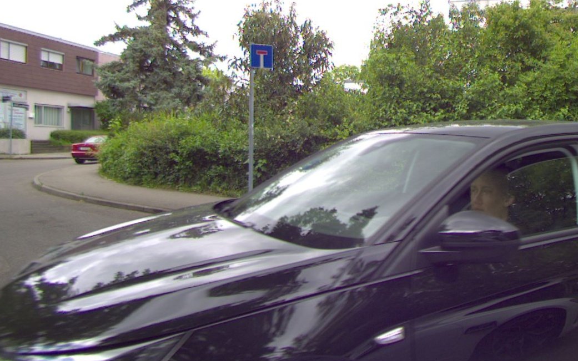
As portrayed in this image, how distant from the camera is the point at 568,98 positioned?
10.0m

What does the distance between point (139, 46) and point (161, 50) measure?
3.99ft

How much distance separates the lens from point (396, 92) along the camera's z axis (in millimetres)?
10607

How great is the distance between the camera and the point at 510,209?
340 centimetres

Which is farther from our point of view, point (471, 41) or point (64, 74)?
point (64, 74)

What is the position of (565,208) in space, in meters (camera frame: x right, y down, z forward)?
(1.44, 0.14, 2.72)

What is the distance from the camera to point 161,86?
2223cm

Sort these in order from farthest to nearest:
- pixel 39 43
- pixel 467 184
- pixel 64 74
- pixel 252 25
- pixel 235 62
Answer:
pixel 64 74, pixel 39 43, pixel 235 62, pixel 252 25, pixel 467 184

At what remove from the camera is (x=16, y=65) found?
34.3m

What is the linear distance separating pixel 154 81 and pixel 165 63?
0.90 m

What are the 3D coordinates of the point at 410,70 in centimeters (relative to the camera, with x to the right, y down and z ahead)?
(244, -211, 1062)

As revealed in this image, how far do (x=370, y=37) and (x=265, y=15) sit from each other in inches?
110

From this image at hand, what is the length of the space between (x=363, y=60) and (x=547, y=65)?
11.8ft

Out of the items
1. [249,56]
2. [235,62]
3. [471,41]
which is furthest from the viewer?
[235,62]

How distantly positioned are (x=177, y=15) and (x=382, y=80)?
1493cm

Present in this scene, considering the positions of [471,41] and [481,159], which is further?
[471,41]

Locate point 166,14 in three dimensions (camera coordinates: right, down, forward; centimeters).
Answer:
(-505, -672, 2327)

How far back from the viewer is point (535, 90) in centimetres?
1000

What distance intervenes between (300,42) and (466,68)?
4.19 m

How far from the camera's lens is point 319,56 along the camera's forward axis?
13969 mm

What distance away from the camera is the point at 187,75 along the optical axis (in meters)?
22.2

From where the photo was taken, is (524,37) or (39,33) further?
(39,33)

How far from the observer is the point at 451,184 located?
375 cm
